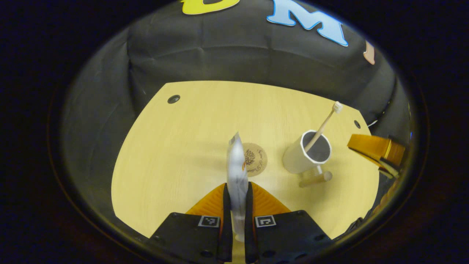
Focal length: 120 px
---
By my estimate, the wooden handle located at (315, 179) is 17 centimetres from the camera.
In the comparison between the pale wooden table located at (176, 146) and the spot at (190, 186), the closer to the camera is the spot at (190, 186).
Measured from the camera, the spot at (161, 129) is 33 centimetres away.
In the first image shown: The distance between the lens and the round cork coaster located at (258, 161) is 28 centimetres.
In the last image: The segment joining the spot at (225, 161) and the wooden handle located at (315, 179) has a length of 21 centimetres.
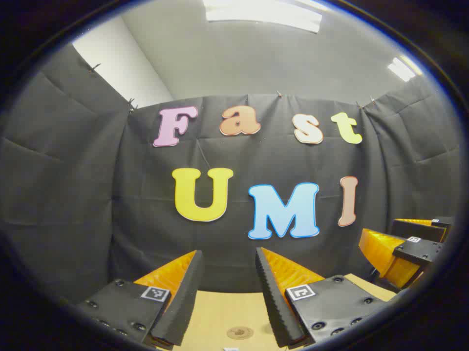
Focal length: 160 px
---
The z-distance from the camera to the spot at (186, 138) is 103 centimetres.
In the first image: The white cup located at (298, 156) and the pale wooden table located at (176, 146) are 31 centimetres apart.
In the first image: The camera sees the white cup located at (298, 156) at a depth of 21 centimetres.
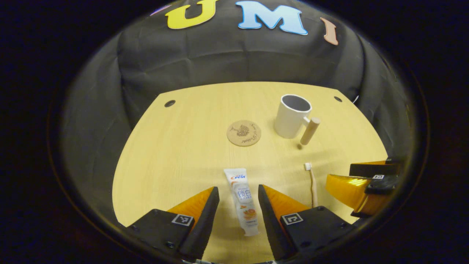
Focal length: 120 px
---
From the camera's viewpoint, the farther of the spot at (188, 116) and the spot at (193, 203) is the spot at (188, 116).
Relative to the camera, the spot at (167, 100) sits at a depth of 49 centimetres.
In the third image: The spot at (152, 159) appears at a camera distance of 27 centimetres.
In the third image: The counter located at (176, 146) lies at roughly 30 centimetres from the camera.
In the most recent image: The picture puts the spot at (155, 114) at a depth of 42 centimetres.
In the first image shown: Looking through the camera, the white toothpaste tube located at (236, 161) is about 13 centimetres away.
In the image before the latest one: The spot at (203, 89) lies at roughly 315 centimetres from the camera.
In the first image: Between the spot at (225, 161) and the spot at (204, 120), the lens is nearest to the spot at (225, 161).
